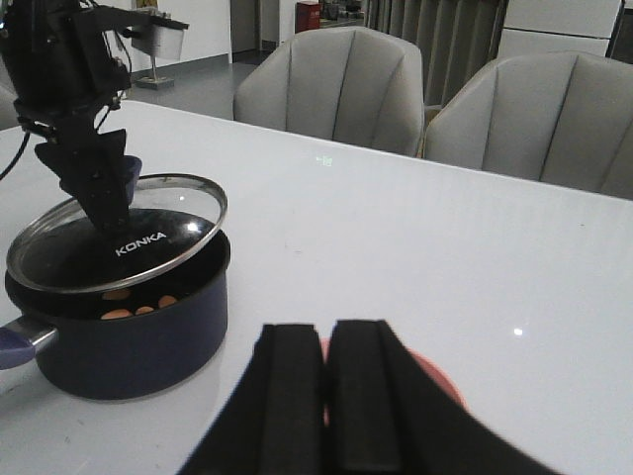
Depth of the spot at column 374, row 86 from the viewer? Use inches. -> About 45.9 inches.
What's the range from the camera to the spot at column 522, row 177? Use inches. -> About 42.5 inches.
What's the camera depth reading for the spot at column 289, row 274? Use inches. -> About 21.4 inches.
If you measured from the camera, would the spot at column 356, row 314 or the spot at column 108, row 384 be closer? -> The spot at column 108, row 384.
depth from camera for the spot at column 61, row 33
Use inches. -> About 12.2 inches.
how far apart the spot at column 522, row 177 and the spot at column 61, row 33
Use inches. -> About 38.9 inches.
Give me the range from the camera to the spot at column 569, row 335. Use inches. -> About 18.6 inches.
